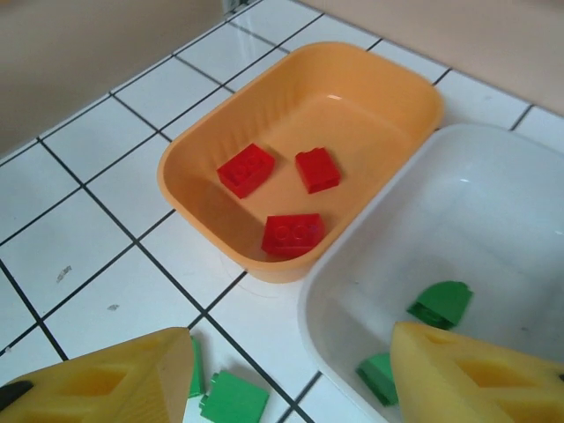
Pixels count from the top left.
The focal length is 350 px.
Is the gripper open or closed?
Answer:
The gripper is open, with a wide gap between its fingers.
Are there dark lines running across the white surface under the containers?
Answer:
Yes, there are.
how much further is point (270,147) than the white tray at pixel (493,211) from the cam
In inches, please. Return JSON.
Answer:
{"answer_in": 2.3}
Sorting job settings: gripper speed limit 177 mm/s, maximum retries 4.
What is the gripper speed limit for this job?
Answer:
The gripper speed limit is 177 mm/s.
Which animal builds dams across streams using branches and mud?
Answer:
Beavers build dams across streams using branches and mud.
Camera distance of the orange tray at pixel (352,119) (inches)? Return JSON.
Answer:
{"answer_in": 15.0}
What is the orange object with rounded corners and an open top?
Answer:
An orange plastic tray.
